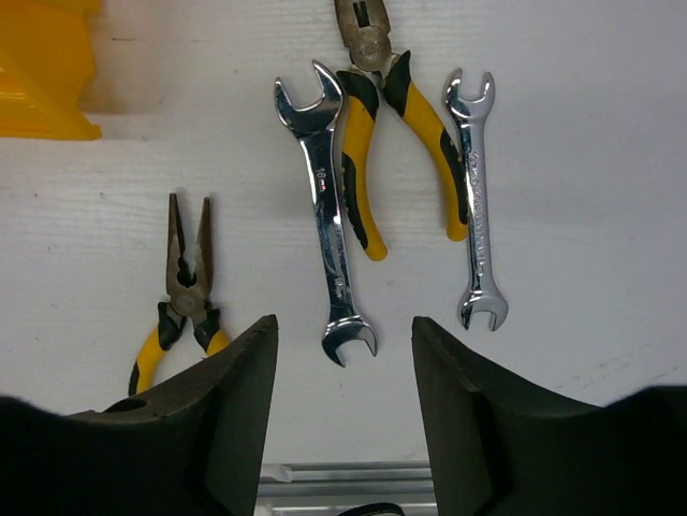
> i need the depth for the point at x=137, y=192
(A) 11.1cm (B) 21.9cm (C) 43.4cm (D) 5.6cm
(B)
> what depth is the silver wrench at x=331, y=215 at
(A) 22.5cm (B) 16.0cm
(A)
> How far apart are the point at x=618, y=274 and the silver wrench at x=331, y=215 in real space, point to point?
(A) 17.6cm (B) 5.3cm (C) 2.9cm (D) 9.7cm
(A)
> How far does the point at x=345, y=361 sit from the point at x=543, y=233?
(A) 6.6cm (B) 14.1cm (C) 30.2cm (D) 64.9cm
(B)
> Depth of the point at x=345, y=361 from the viewer?
(A) 164.5cm (B) 49.0cm (C) 89.8cm (D) 26.8cm
(D)
